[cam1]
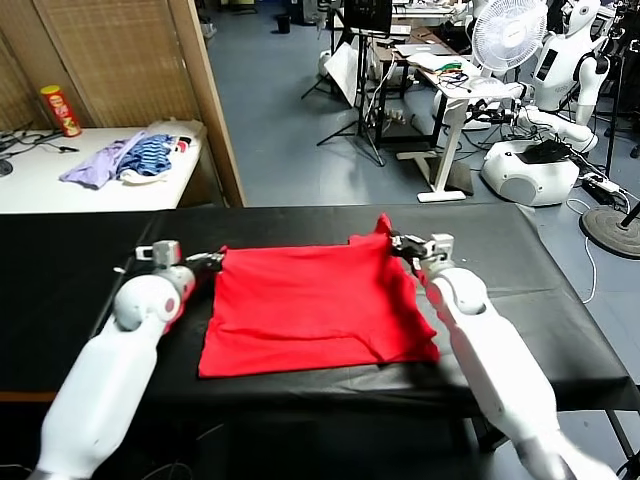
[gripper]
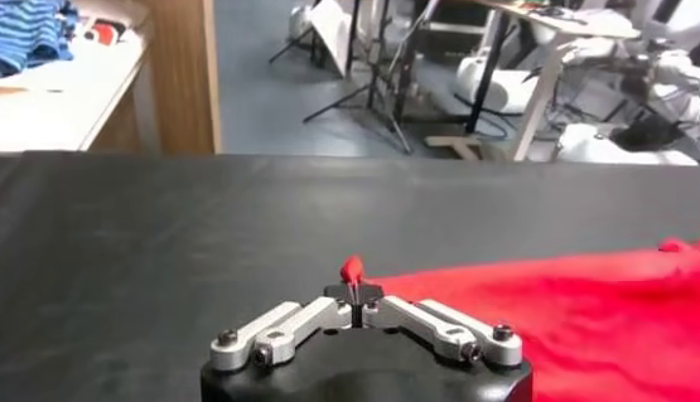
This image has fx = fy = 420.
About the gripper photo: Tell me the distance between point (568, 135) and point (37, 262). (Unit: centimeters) 223.6
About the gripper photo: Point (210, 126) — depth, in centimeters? 86.6
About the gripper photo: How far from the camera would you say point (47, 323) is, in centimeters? 26.0
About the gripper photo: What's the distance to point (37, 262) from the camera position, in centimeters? 29.8
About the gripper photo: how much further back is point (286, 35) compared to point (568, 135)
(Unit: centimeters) 158.7
